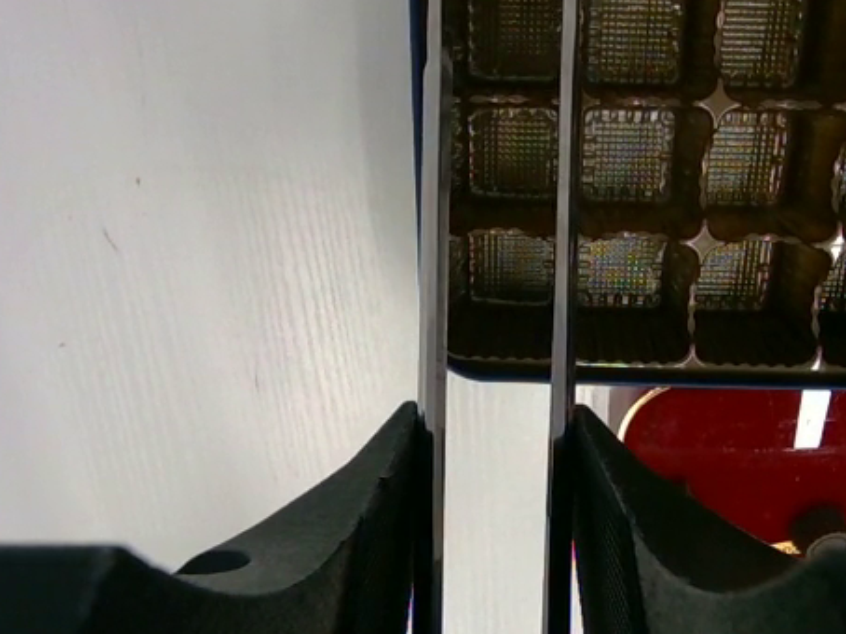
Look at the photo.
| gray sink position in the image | not in this picture |
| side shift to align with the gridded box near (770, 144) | 88 mm to the right |
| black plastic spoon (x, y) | not in the image |
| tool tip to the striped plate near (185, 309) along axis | can't see any striped plate |
